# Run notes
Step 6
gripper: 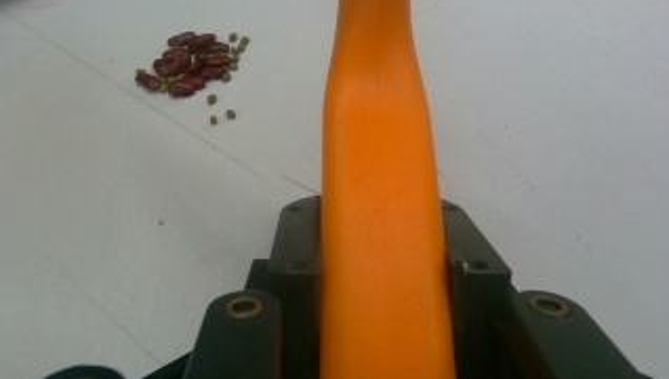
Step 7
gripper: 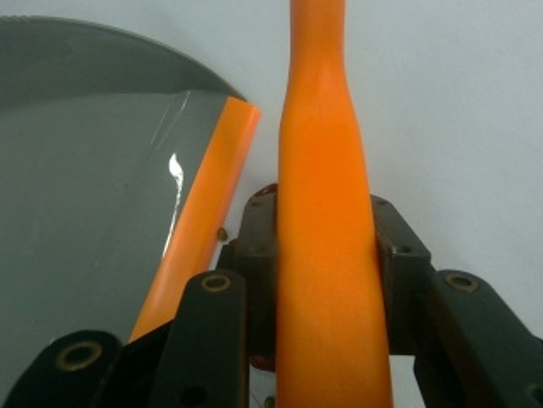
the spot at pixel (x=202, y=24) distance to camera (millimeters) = 207
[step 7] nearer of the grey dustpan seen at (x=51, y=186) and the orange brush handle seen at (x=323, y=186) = orange brush handle
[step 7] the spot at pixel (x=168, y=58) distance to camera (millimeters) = 195
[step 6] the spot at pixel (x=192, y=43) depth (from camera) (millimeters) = 279
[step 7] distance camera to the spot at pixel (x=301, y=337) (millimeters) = 73
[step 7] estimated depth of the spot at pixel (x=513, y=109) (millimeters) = 184
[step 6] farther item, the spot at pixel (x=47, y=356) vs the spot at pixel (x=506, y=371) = spot at pixel (x=47, y=356)
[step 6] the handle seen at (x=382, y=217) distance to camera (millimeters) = 86
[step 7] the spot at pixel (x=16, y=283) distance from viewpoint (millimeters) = 146
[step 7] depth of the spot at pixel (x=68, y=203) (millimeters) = 161
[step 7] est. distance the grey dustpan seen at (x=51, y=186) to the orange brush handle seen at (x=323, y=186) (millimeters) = 131
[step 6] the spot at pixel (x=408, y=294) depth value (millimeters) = 79
